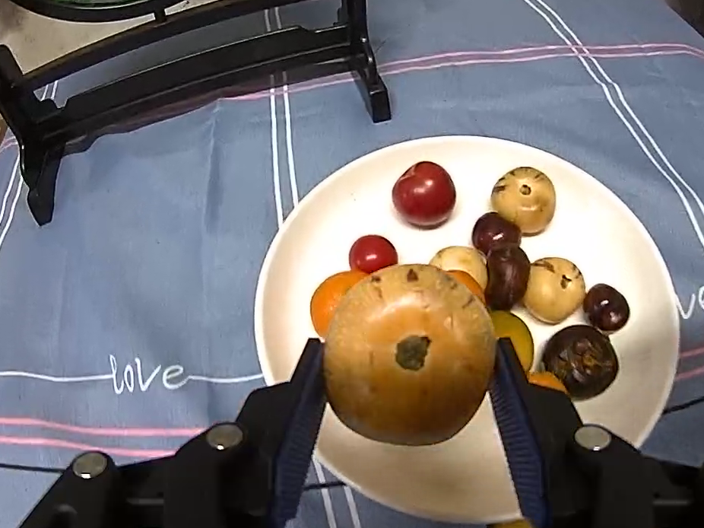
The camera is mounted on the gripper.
Q1. How far should the white plate at (459, 479) move left/right, up/down and forward/back, in the camera's frame, to reach where the brown-orange round fruit at (408, 356) is?
A1. left by 2.7 centimetres; up by 10.3 centimetres; back by 11.5 centimetres

Q2. Does the brown-orange round fruit at (408, 356) measure less than 1.7 centimetres in width? True or false?
A2. false

